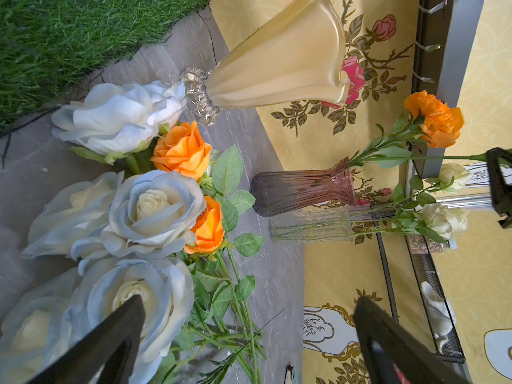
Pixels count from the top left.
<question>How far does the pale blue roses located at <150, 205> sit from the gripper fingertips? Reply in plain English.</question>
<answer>Looks like 10.8 centimetres.</answer>
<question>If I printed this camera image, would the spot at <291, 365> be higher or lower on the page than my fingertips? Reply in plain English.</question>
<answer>The spot at <291, 365> is lower in the camera image.</answer>
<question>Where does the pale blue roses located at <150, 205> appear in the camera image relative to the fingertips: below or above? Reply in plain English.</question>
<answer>In the camera image, the pale blue roses located at <150, 205> is above the fingertips.</answer>
